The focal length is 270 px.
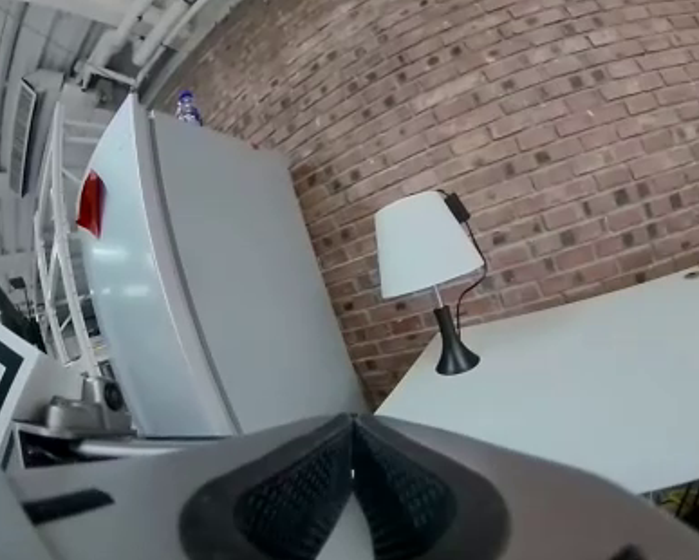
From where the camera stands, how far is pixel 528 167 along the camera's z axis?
65.7 centimetres

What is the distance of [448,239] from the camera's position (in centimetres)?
47.0

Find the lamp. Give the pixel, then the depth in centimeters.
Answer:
(428,250), 46.6 centimeters

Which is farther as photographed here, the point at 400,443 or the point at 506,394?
the point at 506,394

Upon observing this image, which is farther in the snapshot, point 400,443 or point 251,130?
point 251,130

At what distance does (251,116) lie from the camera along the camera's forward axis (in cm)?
105.5

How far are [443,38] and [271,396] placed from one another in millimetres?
1158

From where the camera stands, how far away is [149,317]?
473mm

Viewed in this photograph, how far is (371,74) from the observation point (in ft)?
2.65

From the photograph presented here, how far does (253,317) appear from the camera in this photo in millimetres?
617

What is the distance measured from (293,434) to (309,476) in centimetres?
1.7

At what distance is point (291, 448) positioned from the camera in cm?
7.9

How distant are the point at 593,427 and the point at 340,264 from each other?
83.8 centimetres

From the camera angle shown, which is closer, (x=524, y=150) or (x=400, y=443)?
(x=400, y=443)

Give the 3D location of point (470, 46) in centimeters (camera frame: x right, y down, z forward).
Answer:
(37.6, -73.5, 65.2)

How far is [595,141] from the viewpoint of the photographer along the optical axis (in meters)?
0.56

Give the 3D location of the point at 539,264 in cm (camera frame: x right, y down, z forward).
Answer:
(54.3, -4.4, 68.6)

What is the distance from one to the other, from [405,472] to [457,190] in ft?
2.69
